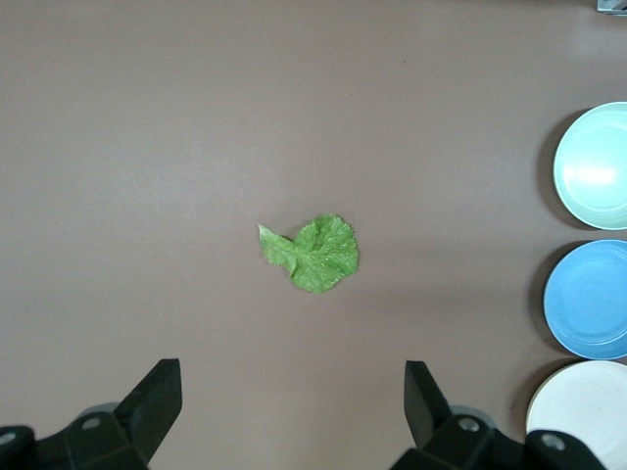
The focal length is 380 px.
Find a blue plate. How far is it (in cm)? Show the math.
Location: (586, 286)
Endpoints: (585, 244), (585, 356)
Span in the image = 356 - 244 = 112 px
Physical span ≈ 18.5 cm
Distance = focal length * physical span / span in the image = 380 * 18.5 / 112 = 62.8 cm
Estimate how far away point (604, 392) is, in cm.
62.7
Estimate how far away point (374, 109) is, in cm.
60.4
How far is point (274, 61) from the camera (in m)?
0.598
